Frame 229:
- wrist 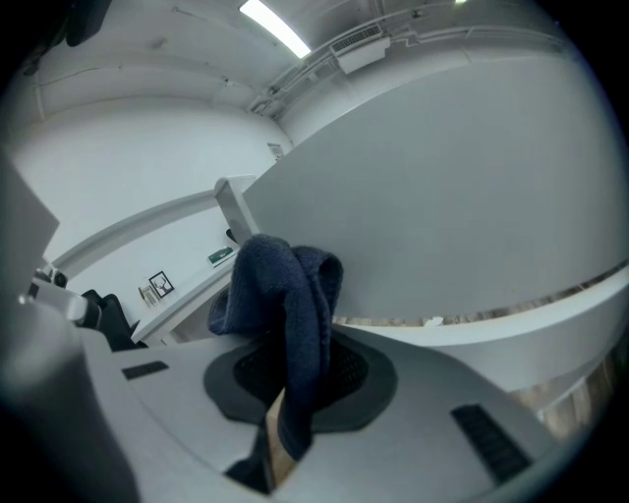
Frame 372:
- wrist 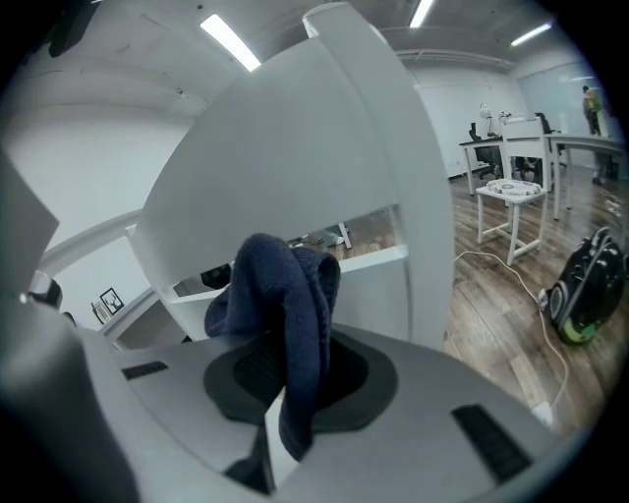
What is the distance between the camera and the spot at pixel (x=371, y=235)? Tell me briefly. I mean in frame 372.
Roughly 1.73 metres from the viewpoint.

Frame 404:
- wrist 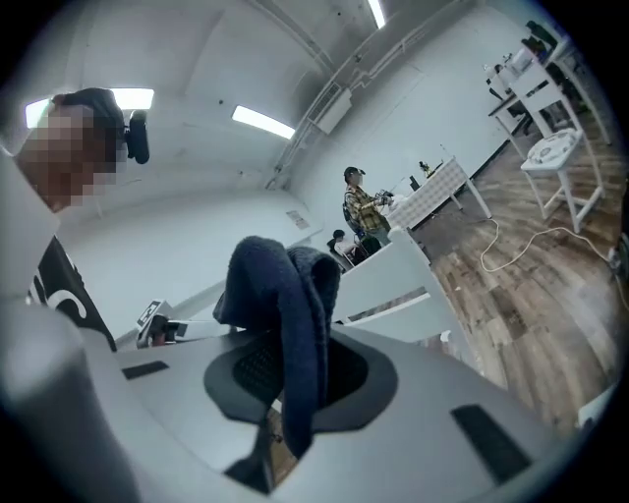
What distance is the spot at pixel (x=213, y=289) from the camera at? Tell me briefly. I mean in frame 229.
0.54 metres.

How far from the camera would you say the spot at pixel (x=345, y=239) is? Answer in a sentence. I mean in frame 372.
The camera is 1.64 metres from the spot at pixel (x=345, y=239).

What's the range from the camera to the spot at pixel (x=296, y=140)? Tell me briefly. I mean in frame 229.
Somewhere near 2.84 metres.

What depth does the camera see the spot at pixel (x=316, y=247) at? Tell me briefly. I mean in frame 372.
About 2.18 metres from the camera.

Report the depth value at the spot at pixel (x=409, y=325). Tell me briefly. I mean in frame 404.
Maybe 0.24 metres.

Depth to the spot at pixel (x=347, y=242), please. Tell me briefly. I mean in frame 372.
Looks like 1.65 metres.

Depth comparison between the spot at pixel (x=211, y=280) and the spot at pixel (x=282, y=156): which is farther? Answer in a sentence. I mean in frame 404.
That would be the spot at pixel (x=282, y=156).

